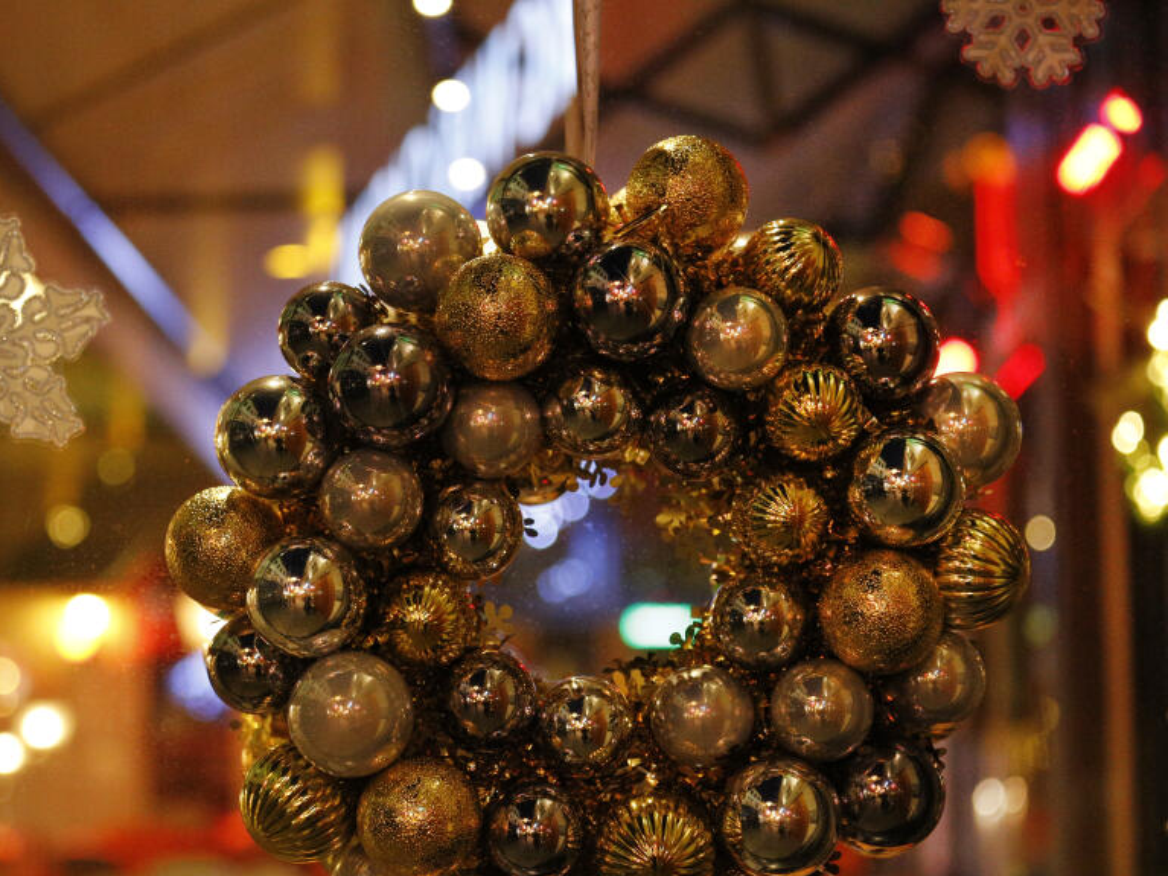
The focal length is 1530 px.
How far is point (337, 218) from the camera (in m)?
0.774
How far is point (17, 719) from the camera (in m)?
0.787
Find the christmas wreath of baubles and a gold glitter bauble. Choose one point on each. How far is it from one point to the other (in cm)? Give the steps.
Christmas wreath of baubles: pixel (442, 517), depth ≈ 59.5 cm
Gold glitter bauble: pixel (218, 544), depth ≈ 61.6 cm
Gap in the image plane ≈ 9.0 cm
Depth gap = 61.6 − 59.5 = 2.1 cm
Straight-line distance = √(gap in the image plane² + depth gap²) = √(9.0² + 2.1²) = 9.2 cm
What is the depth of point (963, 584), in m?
0.601
